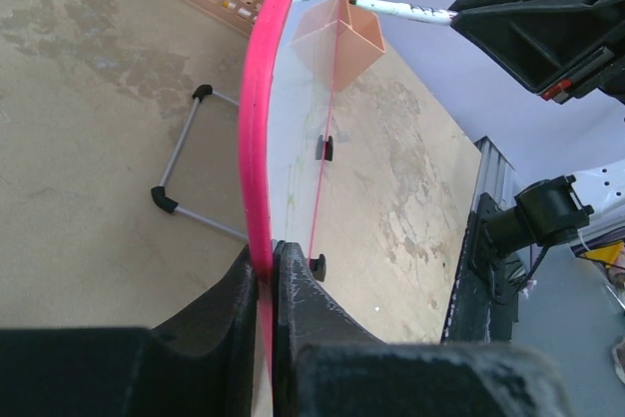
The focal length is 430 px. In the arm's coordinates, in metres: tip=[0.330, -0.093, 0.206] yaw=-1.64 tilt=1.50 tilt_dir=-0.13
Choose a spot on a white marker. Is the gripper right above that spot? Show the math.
White marker: at (422, 14)
Spot straight below the gripper: (109, 369)
Offset right in the picture ≈ 0.096 m
Offset up in the picture ≈ 0.200 m
Picture right, in the arm's axes = (cos(yaw), sin(yaw)) = (cos(-1.64), sin(-1.64)) = (-0.069, -0.998)
Picture up, in the arm's axes = (-sin(yaw), cos(yaw)) = (0.998, -0.069)
Move = offset right × picture right + offset up × picture up = 0.096 × (-0.069, -0.998) + 0.200 × (0.998, -0.069) = (0.193, -0.110) m
Goal = tip + move = (0.330, -0.093) + (0.193, -0.110) = (0.523, -0.203) m
Length of the move = √(0.193² + (-0.110)²) = 0.222 m
Lined up (within 0.02 m)? 0.222 ≥ 0.02, so no
